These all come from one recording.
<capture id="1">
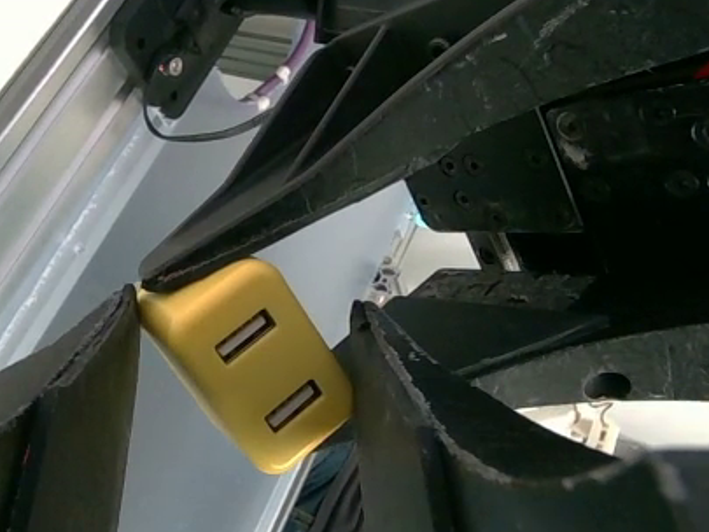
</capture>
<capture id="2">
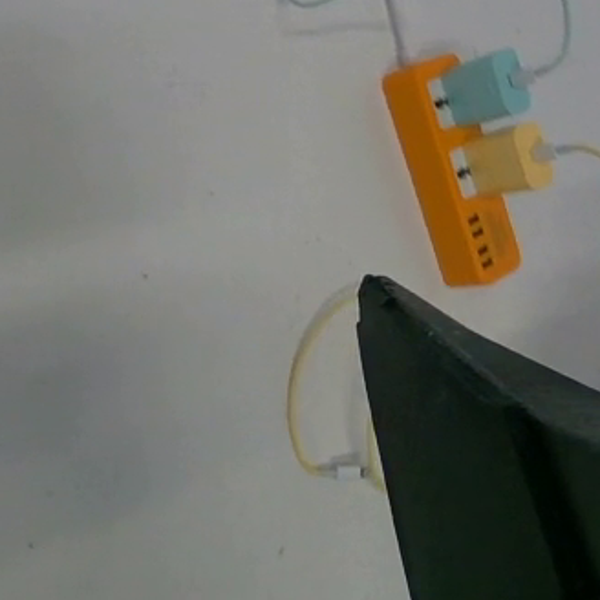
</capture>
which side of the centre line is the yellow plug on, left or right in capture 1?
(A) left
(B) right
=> (A) left
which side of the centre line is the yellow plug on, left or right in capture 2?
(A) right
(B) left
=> (A) right
